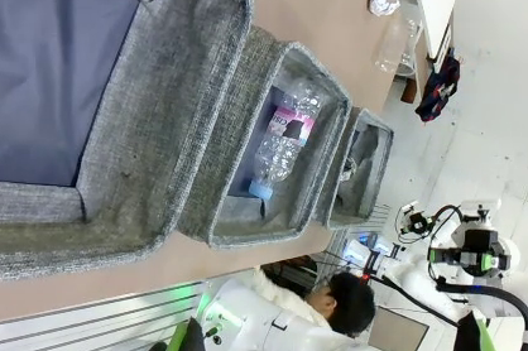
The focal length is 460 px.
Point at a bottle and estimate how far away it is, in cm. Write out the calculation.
Location: (297, 110)
Opposite edges: (267, 131), (301, 147)
Apparent size = √((301 − 267)² + (147 − 131)²) = 38 px
Real size ≈ 5.1 cm
Depth = focal length × real size ÷ apparent size = 460 × 5.1 ÷ 38 = 61.7 cm
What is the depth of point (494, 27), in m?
2.892
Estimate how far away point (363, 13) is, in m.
0.766
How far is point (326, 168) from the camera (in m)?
0.678
